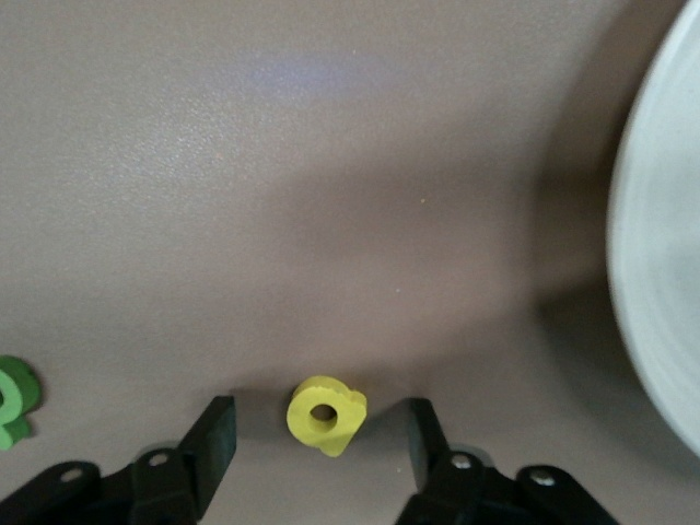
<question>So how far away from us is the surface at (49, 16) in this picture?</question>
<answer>12.9 centimetres</answer>
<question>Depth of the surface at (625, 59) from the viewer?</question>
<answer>12.2 centimetres</answer>
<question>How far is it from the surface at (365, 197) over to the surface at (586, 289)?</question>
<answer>7.8 centimetres</answer>
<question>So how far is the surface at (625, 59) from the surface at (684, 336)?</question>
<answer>8.6 centimetres</answer>
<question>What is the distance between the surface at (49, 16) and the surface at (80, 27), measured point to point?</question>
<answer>1.0 centimetres</answer>
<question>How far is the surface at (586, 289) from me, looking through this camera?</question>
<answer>13.8 centimetres</answer>
